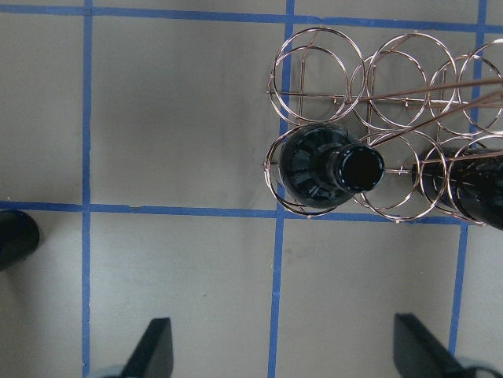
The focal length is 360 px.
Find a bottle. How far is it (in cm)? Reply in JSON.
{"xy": [327, 167], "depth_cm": 23.2}
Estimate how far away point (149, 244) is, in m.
0.463
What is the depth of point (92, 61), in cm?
44.1
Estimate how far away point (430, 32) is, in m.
0.444
